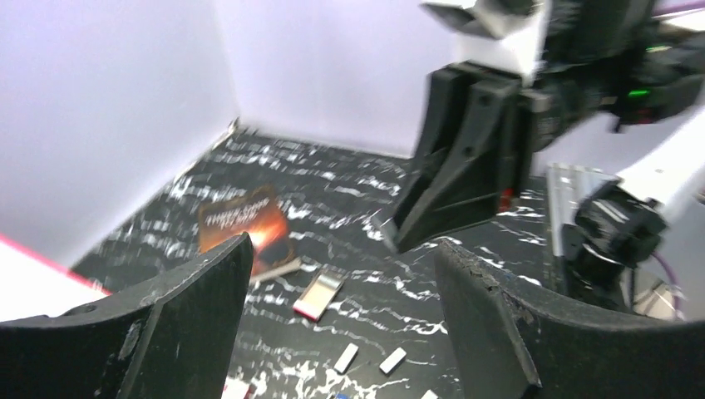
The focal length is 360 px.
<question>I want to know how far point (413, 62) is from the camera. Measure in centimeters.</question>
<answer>70 cm.</answer>
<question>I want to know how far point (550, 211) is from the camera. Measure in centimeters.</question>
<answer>63 cm.</answer>
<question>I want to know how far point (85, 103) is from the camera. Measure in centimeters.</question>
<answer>57 cm.</answer>
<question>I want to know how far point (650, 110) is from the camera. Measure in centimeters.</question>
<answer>26 cm.</answer>
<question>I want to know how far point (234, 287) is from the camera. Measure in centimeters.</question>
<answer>13 cm.</answer>
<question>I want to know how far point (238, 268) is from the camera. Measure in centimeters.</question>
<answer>13 cm.</answer>
